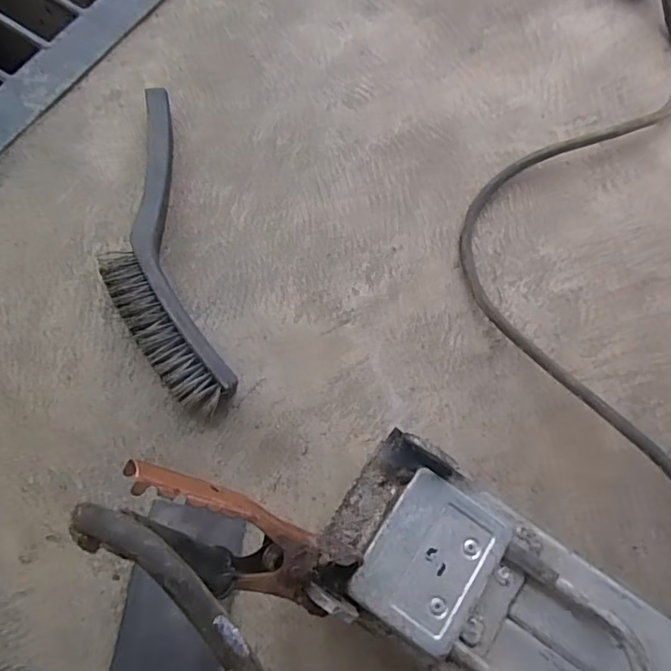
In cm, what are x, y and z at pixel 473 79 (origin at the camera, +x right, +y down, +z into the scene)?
(13.1, -24.3, 48.6)

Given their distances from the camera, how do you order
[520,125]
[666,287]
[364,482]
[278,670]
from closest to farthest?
[364,482] → [278,670] → [666,287] → [520,125]

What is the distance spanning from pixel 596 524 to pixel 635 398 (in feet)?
0.34

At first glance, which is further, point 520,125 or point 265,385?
point 520,125

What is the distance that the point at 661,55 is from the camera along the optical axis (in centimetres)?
50.3

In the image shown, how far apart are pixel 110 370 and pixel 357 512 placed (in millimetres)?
228

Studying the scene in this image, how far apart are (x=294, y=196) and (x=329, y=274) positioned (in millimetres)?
80

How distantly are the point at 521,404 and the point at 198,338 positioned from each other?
252mm

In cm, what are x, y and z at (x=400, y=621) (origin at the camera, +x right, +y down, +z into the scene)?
(3.4, 14.8, 26.5)

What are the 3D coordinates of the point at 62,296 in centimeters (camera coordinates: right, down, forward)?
(-22.3, -3.2, 41.8)

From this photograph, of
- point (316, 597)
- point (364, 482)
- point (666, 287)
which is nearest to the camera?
point (316, 597)

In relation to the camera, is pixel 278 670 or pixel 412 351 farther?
pixel 412 351

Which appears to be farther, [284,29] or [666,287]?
[284,29]

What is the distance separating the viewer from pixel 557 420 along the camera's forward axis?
396mm

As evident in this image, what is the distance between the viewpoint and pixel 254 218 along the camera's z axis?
44.1 cm

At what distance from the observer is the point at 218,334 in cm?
41.1

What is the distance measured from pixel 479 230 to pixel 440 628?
0.31 m

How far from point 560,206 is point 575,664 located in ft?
1.14

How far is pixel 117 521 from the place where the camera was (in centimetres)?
17.2

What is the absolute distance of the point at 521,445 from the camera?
39.0 cm

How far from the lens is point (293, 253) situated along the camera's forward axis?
0.43 meters

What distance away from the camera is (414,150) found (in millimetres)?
464

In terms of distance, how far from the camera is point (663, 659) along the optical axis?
0.905 feet
